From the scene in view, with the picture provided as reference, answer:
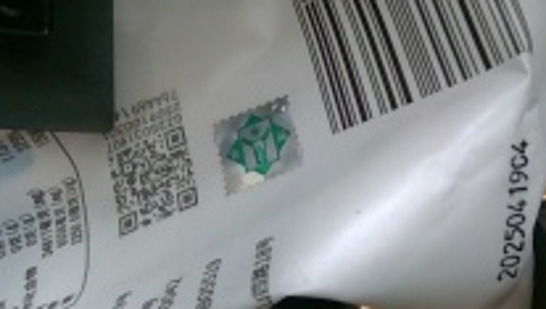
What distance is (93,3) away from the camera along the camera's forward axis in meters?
0.074

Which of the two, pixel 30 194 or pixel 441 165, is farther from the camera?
pixel 30 194

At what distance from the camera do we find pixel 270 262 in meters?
0.076

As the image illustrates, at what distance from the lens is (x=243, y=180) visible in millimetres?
80

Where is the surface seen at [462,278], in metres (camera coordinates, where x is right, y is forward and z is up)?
(0.026, 0.074, -0.017)

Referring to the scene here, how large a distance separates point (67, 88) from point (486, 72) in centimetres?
5.3

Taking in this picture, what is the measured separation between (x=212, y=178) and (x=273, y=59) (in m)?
0.018

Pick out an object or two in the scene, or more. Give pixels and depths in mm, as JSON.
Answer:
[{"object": "barcode", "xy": [407, 17], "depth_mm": 76}]

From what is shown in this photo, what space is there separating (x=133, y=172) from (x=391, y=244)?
1.44 inches

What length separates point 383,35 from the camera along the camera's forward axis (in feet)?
0.250

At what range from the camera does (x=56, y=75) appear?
0.077m

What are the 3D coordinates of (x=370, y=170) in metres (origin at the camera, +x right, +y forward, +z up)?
(0.013, 0.074, -0.002)

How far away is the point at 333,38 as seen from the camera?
0.078 m

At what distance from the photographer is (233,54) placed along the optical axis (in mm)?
80

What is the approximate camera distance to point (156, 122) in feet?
0.268

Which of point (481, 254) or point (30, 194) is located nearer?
point (481, 254)

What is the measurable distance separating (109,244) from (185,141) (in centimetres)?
1.9
